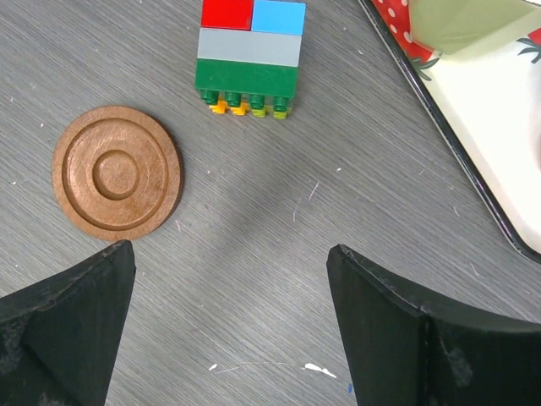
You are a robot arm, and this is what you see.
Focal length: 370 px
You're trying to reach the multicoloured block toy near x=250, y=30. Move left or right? From what I can see, right.
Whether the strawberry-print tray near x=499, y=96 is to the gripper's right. Yes.
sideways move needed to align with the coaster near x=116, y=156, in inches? That's 3.7 inches to the left.
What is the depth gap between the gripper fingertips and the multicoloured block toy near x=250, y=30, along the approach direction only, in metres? 0.146 metres forward.
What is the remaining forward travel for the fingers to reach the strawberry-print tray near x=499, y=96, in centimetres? Roughly 15.3 centimetres.
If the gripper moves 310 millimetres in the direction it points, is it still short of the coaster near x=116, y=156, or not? No.
